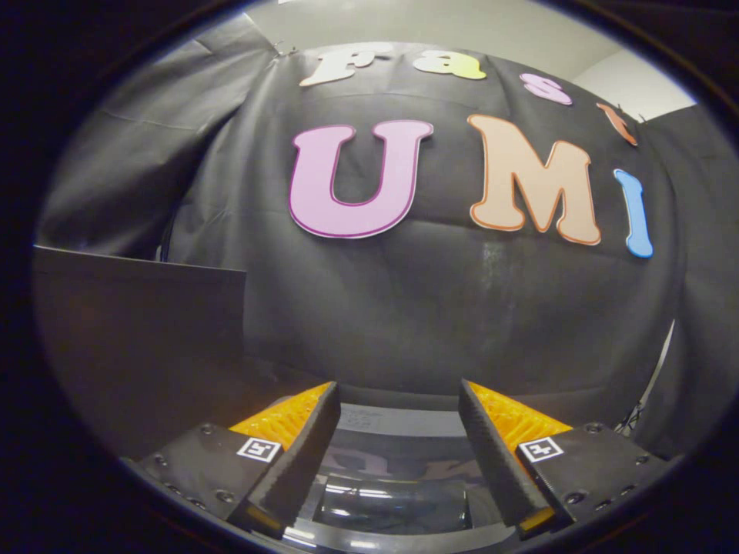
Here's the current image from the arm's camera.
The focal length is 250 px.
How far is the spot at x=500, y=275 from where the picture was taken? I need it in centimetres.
About 34.3 centimetres from the camera.
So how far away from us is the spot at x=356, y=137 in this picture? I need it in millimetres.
Somewhere near 389 millimetres.
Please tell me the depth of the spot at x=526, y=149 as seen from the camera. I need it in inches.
13.3 inches from the camera.
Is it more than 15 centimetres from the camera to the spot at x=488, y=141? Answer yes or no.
yes
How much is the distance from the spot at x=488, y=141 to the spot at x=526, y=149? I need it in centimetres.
roughly 7.7 centimetres
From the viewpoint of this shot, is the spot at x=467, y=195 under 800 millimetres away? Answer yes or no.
yes
